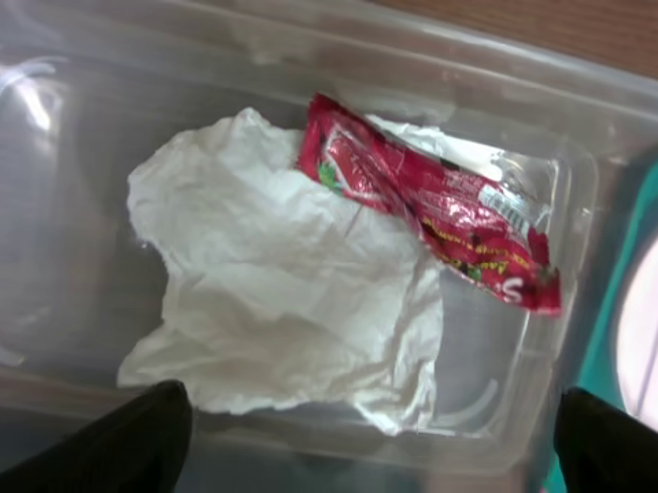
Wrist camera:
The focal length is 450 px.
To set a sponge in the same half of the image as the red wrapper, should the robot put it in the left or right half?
Right

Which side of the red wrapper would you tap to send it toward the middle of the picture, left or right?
Right

